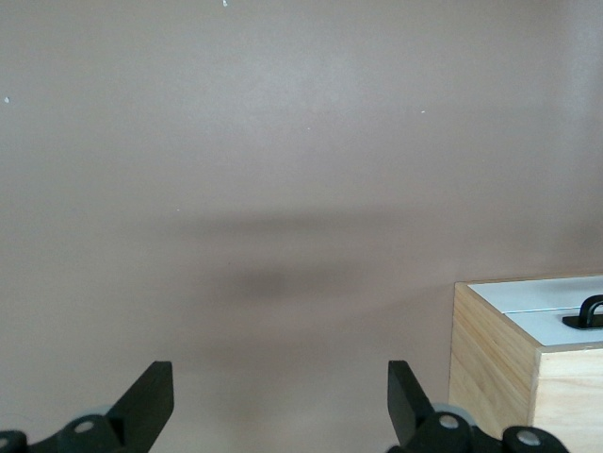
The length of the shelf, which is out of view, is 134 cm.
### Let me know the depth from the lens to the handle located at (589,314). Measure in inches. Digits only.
16.9

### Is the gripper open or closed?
It is open

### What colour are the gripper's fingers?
The gripper's fingers are black.

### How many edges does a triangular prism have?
Nine edges

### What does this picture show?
A robot gripper's two fingers reach in over a plain, slightly shiny surface, with part of a wooden box with a pale top and a handle at the right.

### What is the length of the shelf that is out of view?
The shelf is 134 cm long.

